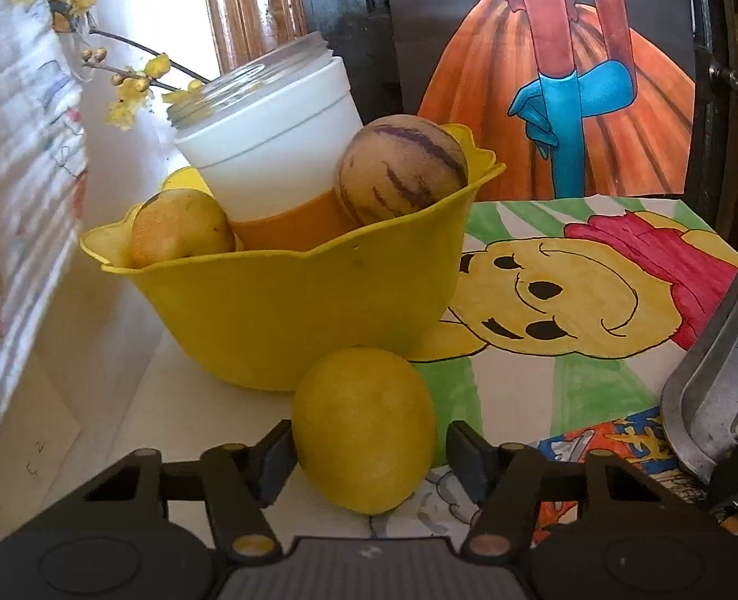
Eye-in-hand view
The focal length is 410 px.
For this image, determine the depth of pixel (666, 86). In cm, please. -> I'd say 50.2 cm.
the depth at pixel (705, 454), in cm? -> Pixel (705, 454) sits about 11.7 cm away.
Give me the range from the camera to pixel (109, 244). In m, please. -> Roughly 0.164 m.
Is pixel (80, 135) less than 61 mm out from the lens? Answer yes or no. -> No.
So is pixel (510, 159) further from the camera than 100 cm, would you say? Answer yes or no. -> No.
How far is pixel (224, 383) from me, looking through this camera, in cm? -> Around 20.8 cm.
